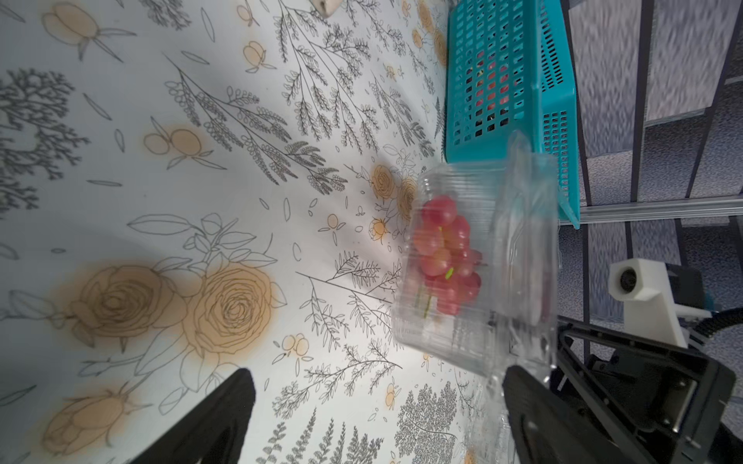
Prompt: Would lining up on the teal basket located at (512,79) mean heading right? True or false?
Response: true

Prompt: Along the gripper's axis, how far is the teal basket located at (512,79) ahead of the jaws? (in inches)
Response: 8

Prompt: Vertically, in the tool's frame, how far is it from the tool tip's line to the teal basket located at (512,79)? (in inches) Positive means down.
Response: -4

